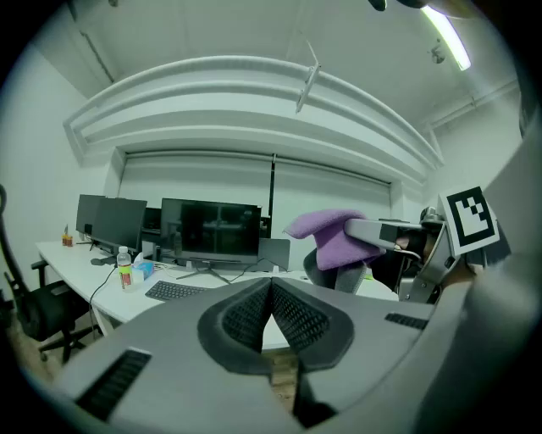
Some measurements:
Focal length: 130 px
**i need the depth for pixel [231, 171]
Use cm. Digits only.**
121.0

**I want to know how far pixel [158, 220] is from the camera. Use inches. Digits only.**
45.8

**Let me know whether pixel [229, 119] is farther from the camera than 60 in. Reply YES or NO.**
NO.

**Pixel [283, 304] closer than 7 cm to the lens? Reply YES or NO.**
NO.

